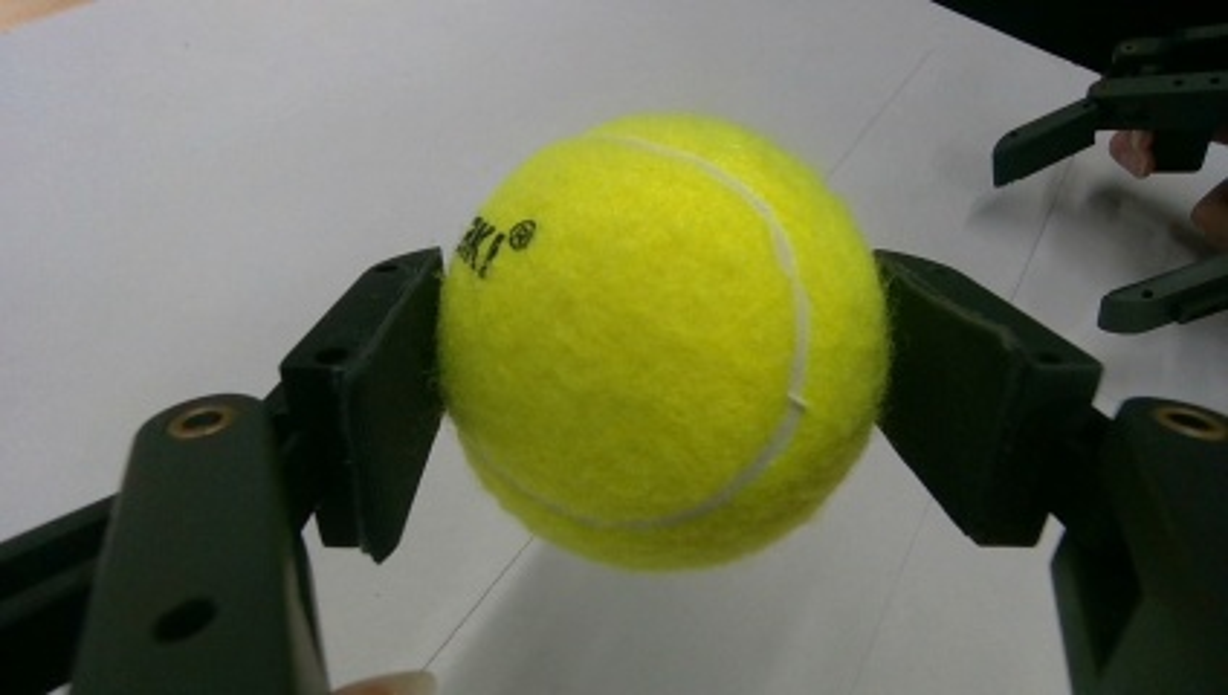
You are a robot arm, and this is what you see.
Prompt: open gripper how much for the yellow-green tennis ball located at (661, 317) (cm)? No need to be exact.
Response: 5 cm.

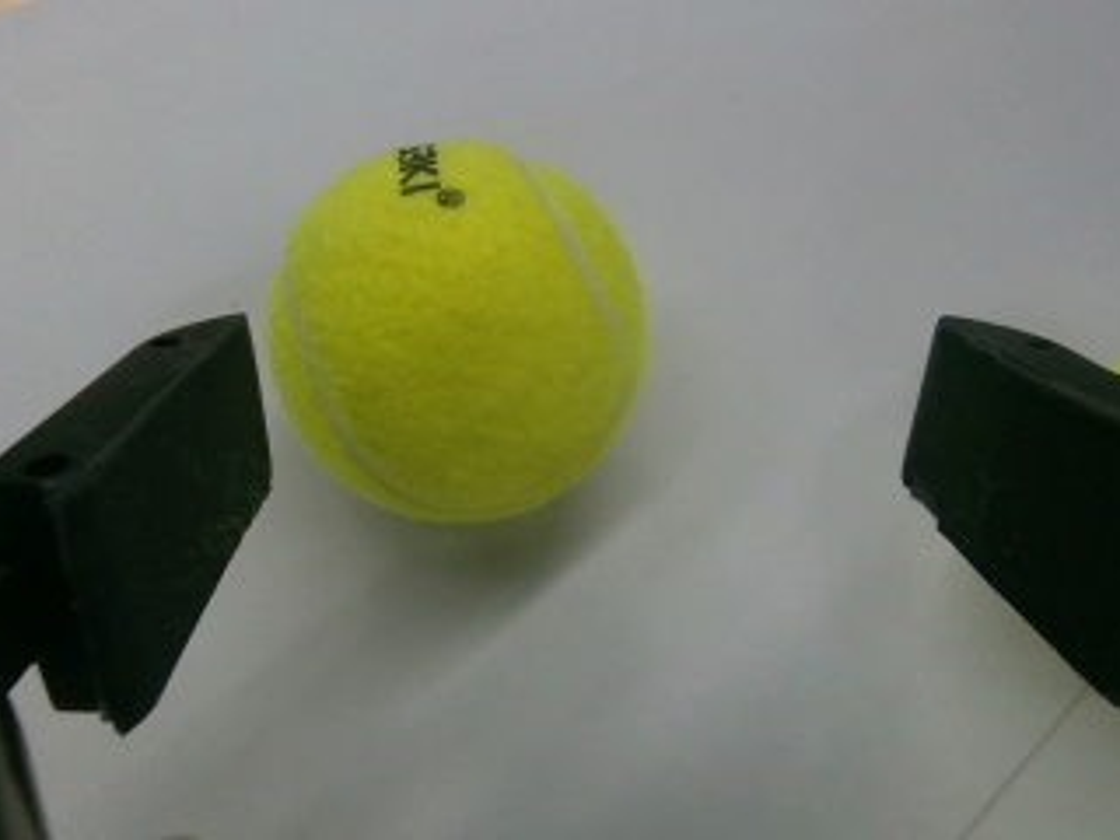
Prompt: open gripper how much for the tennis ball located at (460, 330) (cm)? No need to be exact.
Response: 6 cm.

